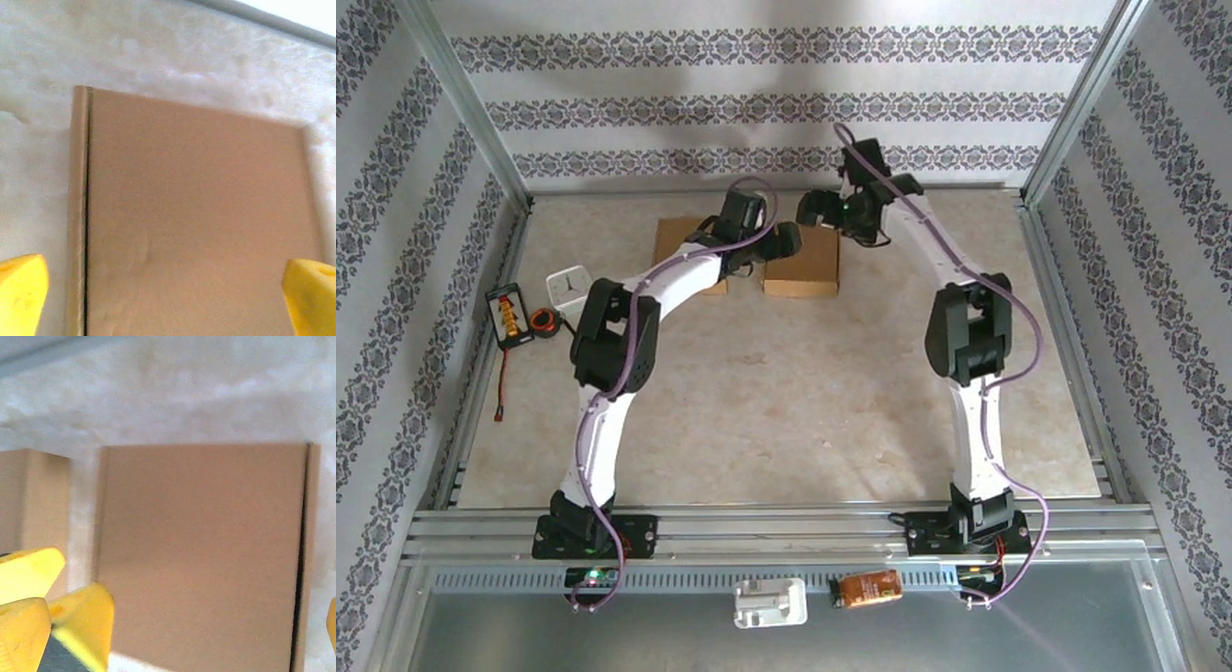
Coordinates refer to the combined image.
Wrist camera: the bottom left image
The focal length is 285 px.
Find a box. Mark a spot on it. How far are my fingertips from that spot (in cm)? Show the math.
Where the fingertips would meet: at (188, 612), depth ~ 9.3 cm
Box: at (201, 552), depth ~ 18.0 cm
Ahead = object depth - fingertip depth = 18.0 - 9.3 = 8.7 cm
Right of the fingertips ~ 0.9 cm
Down from the fingertips ~ -0.5 cm
Total distance = sqrt(ahead**2 + right**2 + down**2) = sqrt(8.7**2 + 0.9**2 + (-0.5)**2) = 8.8 cm
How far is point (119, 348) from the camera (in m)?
0.28
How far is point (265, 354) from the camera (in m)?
0.22
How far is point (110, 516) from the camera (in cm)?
21.0
